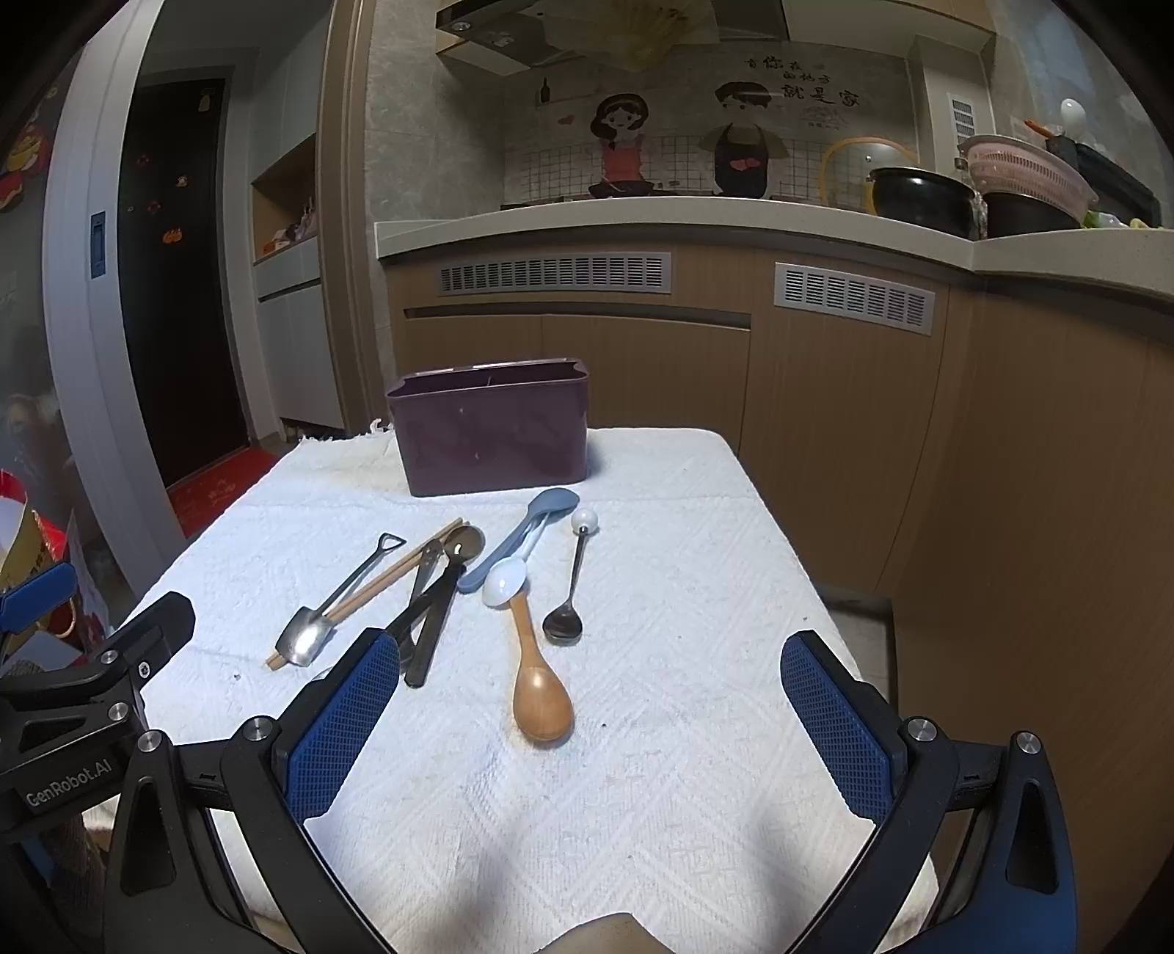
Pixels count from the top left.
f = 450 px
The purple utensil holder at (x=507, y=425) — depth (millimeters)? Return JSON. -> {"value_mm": 405}
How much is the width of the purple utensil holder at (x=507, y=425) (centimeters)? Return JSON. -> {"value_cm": 17.9}
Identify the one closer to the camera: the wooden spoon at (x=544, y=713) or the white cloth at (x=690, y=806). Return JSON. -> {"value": "white cloth"}
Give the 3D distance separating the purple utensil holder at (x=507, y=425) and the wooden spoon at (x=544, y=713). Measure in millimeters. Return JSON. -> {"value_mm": 268}
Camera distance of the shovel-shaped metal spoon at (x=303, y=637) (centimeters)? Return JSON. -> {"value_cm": 25.1}
